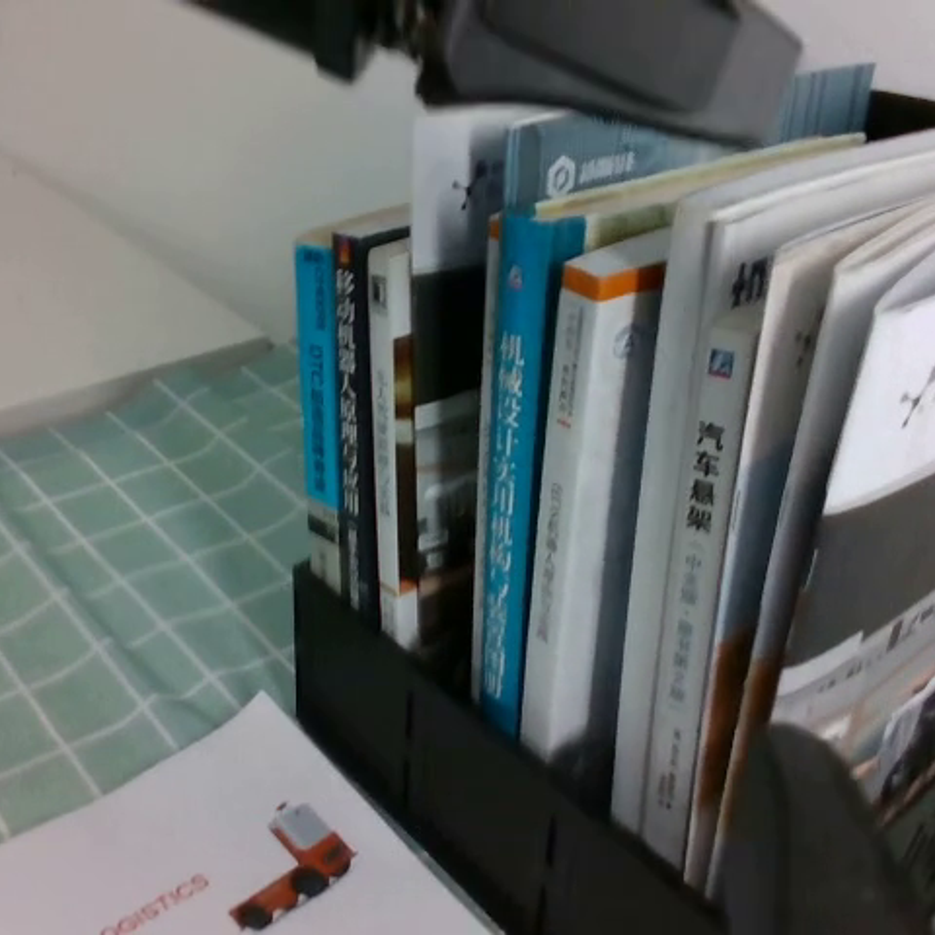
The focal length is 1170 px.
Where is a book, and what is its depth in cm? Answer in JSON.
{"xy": [612, 287], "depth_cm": 33.8}
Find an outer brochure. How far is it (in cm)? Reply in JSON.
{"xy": [244, 822], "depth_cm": 50.2}
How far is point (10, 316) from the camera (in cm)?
90.9
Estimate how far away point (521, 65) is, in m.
0.247
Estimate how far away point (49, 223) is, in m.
1.064
